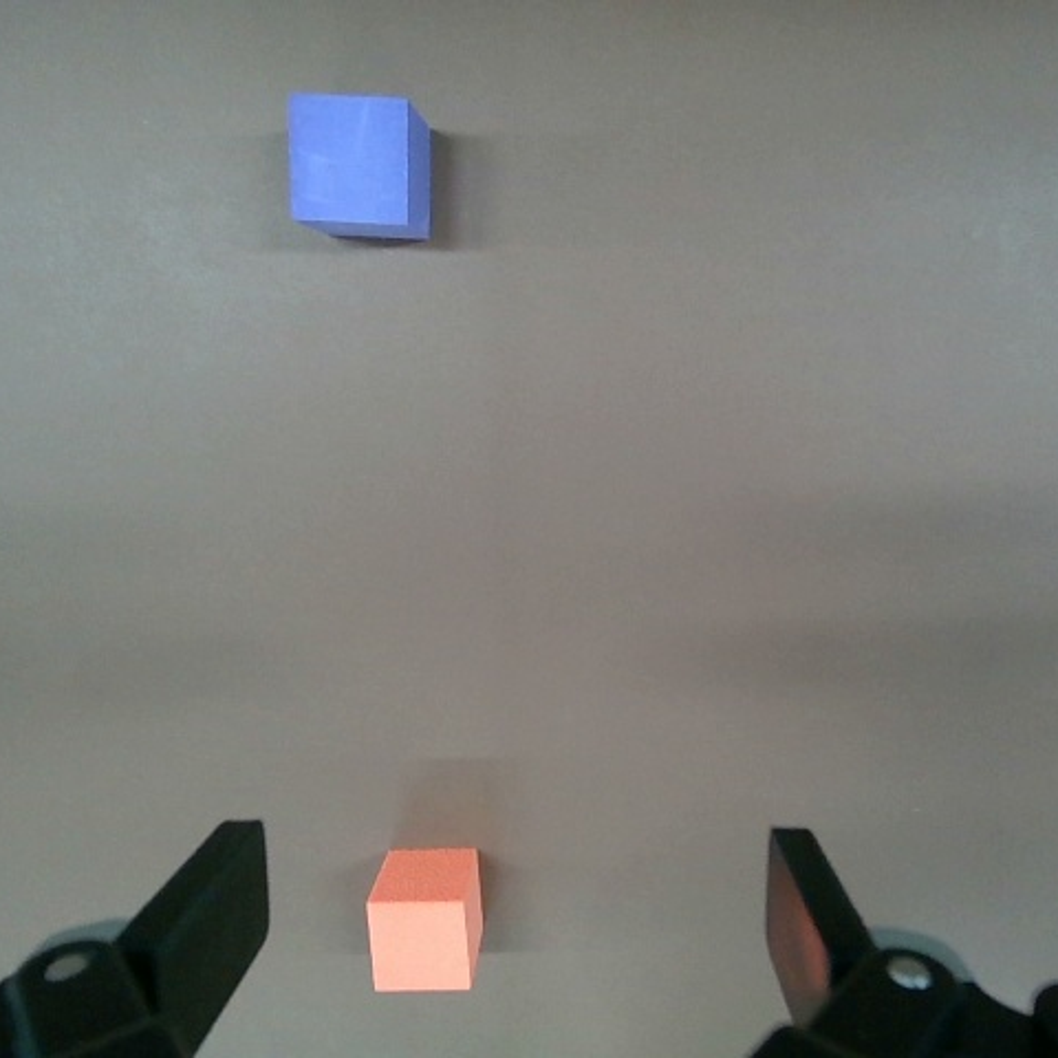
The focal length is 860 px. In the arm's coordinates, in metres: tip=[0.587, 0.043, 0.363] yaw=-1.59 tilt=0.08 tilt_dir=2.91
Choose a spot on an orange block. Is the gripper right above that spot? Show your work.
Orange block: pixel (426, 898)
Spot straight below the gripper: (566, 519)
Error right in the picture ≈ -0.089 m
Error up in the picture ≈ -0.229 m
Picture right, in the arm's axes = (cos(yaw), sin(yaw)) = (cos(-1.59), sin(-1.59)) = (-0.019, -1.000)
Picture up, in the arm's axes = (-sin(yaw), cos(yaw)) = (1.000, -0.019)
Move = error right * picture right + error up * picture up = -0.089 * (-0.019, -1.000) + (-0.229) * (1.000, -0.019) = (-0.227, 0.093) m
Goal = tip + move = (0.587, 0.043) + (-0.227, 0.093) = (0.360, 0.136) m
Length of the move = sqrt((-0.227)^2 + 0.093^2) = 0.245 m
Lined up (within 0.02 m)? 0.245 >= 0.02, so no
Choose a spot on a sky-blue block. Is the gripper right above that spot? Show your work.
Sky-blue block: pixel (362, 159)
Spot straight below the gripper: (566, 519)
Error right in the picture ≈ -0.097 m
Error up in the picture ≈ 0.192 m
Picture right, in the arm's axes = (cos(yaw), sin(yaw)) = (cos(-1.59), sin(-1.59)) = (-0.019, -1.000)
Picture up, in the arm's axes = (-sin(yaw), cos(yaw)) = (1.000, -0.019)
Move = error right * picture right + error up * picture up = -0.097 * (-0.019, -1.000) + 0.192 * (1.000, -0.019) = (0.194, 0.093) m
Goal = tip + move = (0.587, 0.043) + (0.194, 0.093) = (0.781, 0.136) m
Length of the move = sqrt(0.194^2 + 0.093^2) = 0.215 m
Lined up (within 0.02 m)? 0.215 >= 0.02, so no
